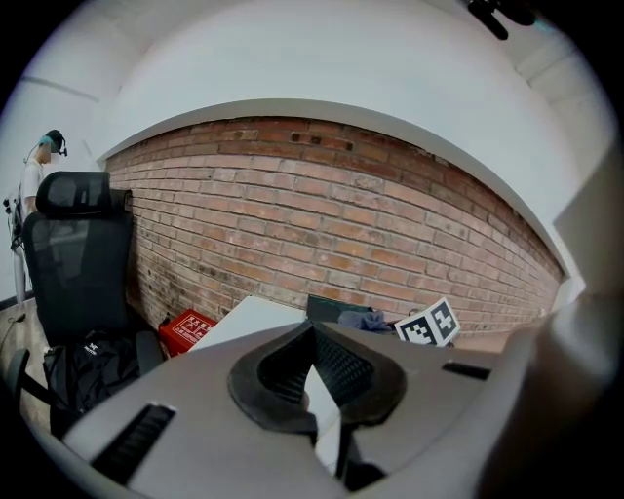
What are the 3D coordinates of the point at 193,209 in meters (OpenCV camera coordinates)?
(-0.531, -0.181, 0.547)

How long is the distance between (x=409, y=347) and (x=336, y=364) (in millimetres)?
44

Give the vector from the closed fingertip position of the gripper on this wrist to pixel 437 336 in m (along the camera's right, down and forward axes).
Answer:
(0.186, 0.082, 0.056)

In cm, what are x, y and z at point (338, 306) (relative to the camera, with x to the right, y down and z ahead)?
(9.7, 20.6, 50.2)

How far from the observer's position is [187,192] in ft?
1.775

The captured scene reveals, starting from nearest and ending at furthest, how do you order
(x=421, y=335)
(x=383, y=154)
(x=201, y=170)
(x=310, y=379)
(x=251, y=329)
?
(x=421, y=335) < (x=310, y=379) < (x=251, y=329) < (x=383, y=154) < (x=201, y=170)

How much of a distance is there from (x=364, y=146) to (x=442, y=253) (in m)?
0.503

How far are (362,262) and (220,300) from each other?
0.631 metres

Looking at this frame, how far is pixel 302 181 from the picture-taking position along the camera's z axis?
1.597 ft

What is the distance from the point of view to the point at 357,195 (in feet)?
1.555

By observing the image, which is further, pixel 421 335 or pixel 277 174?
pixel 277 174

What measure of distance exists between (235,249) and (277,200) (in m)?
0.255

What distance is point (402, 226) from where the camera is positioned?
0.472 metres

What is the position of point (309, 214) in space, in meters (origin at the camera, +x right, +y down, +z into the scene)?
(-0.007, -0.119, 0.501)

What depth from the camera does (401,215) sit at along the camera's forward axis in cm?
46.7

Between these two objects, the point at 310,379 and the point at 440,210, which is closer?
the point at 310,379

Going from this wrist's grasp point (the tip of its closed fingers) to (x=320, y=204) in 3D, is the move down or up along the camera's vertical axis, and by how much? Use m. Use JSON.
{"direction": "up", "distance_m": 0.208}

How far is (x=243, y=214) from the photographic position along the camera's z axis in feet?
1.727

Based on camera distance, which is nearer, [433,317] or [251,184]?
[433,317]

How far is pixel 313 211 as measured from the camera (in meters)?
0.499

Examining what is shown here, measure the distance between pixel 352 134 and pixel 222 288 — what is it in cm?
81.0

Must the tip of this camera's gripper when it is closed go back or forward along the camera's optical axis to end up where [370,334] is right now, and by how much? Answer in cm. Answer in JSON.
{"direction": "back", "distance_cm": 2.4}

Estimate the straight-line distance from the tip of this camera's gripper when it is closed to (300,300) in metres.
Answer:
0.466

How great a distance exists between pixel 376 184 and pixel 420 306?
51.5 cm

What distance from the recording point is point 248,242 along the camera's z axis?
538 mm

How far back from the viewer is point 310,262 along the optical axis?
1.720 ft

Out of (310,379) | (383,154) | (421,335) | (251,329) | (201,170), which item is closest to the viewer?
(421,335)
